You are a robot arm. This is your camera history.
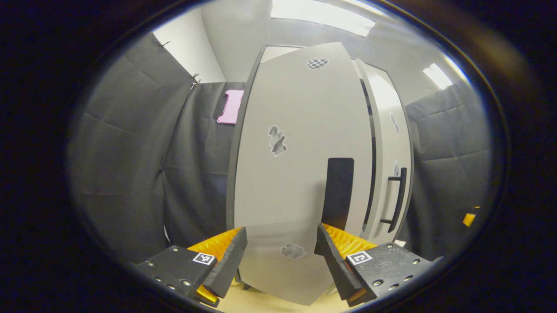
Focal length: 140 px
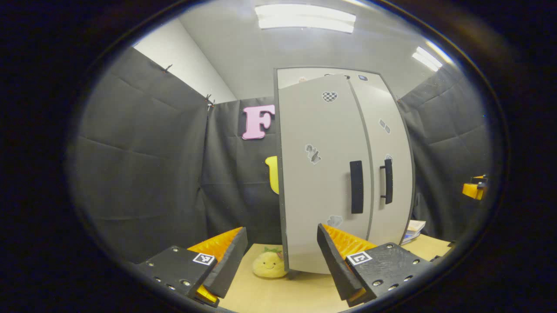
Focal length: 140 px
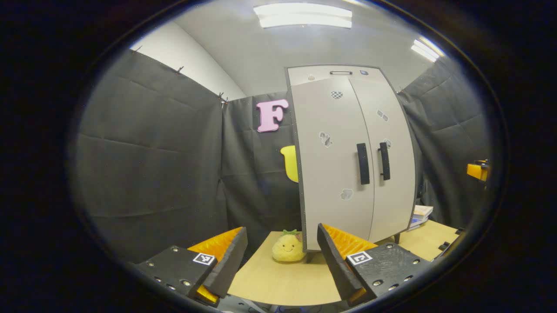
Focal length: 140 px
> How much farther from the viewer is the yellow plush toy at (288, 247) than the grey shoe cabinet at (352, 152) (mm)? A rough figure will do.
166mm
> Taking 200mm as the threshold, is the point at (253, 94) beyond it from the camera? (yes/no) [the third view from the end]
yes
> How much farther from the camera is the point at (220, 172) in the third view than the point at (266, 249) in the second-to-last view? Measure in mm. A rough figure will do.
532mm
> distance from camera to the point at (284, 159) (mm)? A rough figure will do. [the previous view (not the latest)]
518mm
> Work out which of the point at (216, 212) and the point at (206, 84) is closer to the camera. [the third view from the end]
the point at (216, 212)
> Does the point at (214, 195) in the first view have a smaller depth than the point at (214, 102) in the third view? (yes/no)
yes
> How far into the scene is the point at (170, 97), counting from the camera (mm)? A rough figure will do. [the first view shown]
730mm
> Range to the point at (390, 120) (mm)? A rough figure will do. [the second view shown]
390mm
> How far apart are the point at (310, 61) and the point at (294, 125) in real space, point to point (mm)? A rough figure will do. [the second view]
2430mm
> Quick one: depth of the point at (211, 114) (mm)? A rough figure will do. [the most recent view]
1156mm
